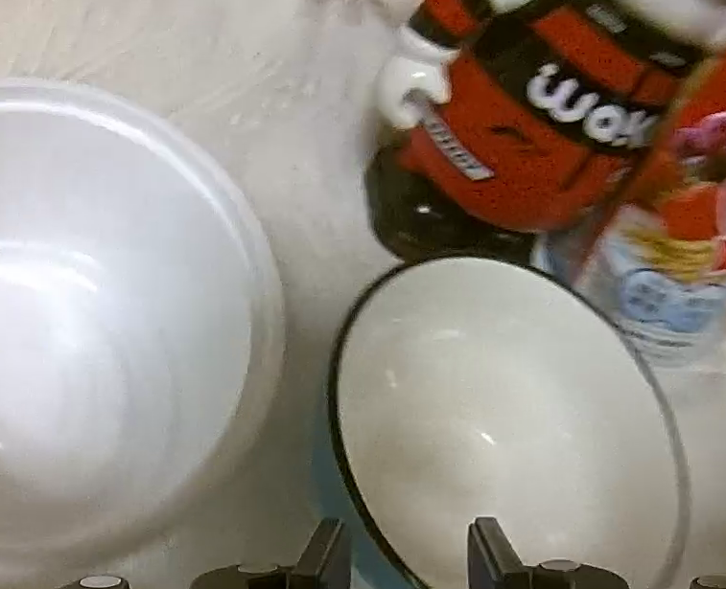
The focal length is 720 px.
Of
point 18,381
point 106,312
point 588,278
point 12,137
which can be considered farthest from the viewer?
point 588,278

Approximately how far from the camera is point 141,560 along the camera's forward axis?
0.220m

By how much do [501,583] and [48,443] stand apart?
7.09 inches

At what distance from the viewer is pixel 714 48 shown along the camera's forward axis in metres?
0.224

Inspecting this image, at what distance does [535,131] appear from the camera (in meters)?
0.263

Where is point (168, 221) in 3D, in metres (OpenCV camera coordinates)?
(-0.063, -0.024, 0.226)

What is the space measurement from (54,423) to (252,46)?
0.609 feet

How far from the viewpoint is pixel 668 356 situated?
1.132 ft

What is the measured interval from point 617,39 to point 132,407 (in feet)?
0.711

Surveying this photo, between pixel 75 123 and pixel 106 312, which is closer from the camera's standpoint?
pixel 75 123

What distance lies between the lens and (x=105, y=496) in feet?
0.742

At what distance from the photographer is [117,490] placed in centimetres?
22.9

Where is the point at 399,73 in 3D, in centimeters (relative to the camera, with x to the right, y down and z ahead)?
(1.3, -8.4, 26.2)

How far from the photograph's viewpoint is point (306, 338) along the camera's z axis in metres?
0.293

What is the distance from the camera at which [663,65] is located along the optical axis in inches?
9.38

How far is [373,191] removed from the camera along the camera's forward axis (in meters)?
0.349

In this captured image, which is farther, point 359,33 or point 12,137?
point 359,33

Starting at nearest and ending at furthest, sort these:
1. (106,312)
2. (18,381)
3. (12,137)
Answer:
1. (12,137)
2. (18,381)
3. (106,312)

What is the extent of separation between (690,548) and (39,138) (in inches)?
13.31

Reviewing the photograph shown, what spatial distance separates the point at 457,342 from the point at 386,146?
136 millimetres

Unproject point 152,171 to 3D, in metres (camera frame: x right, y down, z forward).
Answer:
(-0.066, -0.039, 0.219)

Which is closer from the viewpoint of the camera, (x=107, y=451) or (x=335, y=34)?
(x=107, y=451)

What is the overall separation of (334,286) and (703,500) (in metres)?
0.221
